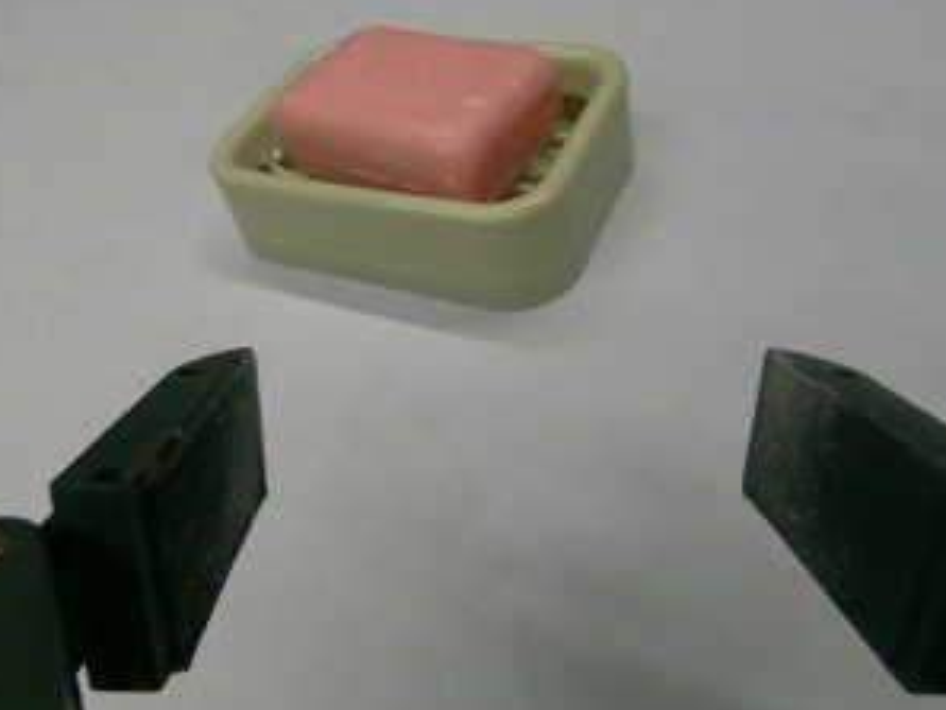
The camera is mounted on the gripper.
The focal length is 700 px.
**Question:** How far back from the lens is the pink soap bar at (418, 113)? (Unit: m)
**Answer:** 0.190 m from the camera.

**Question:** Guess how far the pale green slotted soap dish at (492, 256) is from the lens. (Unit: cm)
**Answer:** 18.4 cm.

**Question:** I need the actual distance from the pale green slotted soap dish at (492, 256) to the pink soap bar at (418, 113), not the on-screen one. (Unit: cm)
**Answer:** Just about 4.5 cm.

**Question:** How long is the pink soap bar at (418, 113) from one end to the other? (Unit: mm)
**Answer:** around 82 mm

